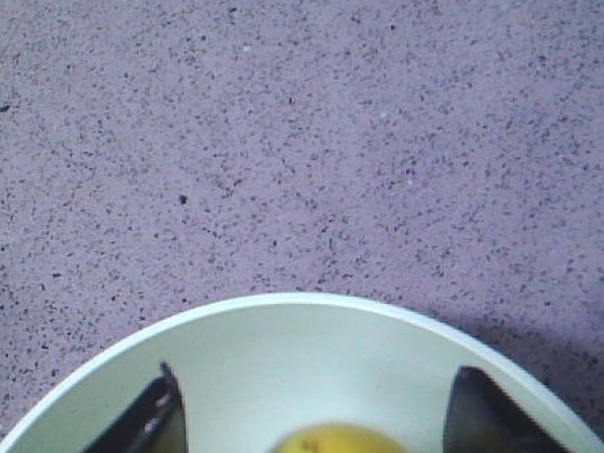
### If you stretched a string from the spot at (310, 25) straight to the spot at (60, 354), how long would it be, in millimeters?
Around 207 millimeters, point to point.

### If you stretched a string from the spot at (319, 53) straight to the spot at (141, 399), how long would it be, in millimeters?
Around 271 millimeters, point to point.

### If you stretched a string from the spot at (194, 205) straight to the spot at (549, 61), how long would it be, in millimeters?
Around 183 millimeters, point to point.

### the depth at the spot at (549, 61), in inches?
Depth: 12.6 inches.

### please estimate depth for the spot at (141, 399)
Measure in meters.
0.104 meters from the camera.

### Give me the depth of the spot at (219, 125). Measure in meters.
Looks like 0.338 meters.

